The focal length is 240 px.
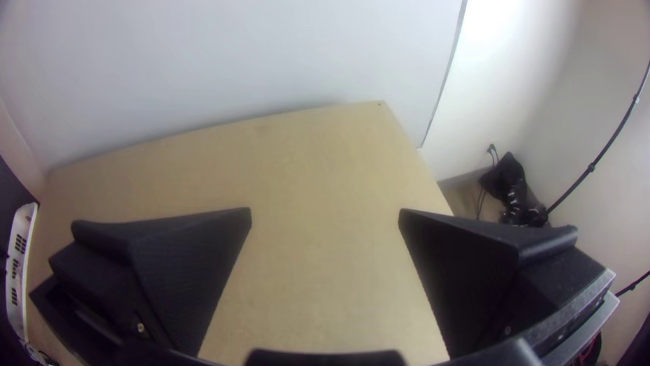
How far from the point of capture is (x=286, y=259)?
0.357 metres

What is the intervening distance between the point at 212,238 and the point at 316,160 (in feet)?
1.307

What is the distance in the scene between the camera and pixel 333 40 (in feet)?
1.740

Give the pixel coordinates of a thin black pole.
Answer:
(611,141)

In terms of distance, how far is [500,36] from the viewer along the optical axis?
0.573 metres

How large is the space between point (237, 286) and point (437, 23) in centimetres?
79.1

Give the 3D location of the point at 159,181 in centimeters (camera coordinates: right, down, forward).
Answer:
(-36.3, 0.8, 43.6)

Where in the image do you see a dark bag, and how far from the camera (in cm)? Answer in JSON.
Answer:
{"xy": [507, 174], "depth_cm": 124.4}

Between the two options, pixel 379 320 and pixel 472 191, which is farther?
pixel 472 191

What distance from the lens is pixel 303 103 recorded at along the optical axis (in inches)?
26.50

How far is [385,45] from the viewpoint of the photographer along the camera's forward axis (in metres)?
0.568

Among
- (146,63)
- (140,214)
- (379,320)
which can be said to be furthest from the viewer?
(146,63)

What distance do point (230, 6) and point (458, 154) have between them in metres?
1.193

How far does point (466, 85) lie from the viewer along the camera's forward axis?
29.33 inches

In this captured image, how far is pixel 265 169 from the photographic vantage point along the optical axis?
456 mm

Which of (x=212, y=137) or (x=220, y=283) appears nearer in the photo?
(x=220, y=283)

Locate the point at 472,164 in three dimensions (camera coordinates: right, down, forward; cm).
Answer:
(89.2, -9.0, 125.4)

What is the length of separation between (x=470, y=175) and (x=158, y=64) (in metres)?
1.673

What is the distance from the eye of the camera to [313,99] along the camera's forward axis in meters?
0.670
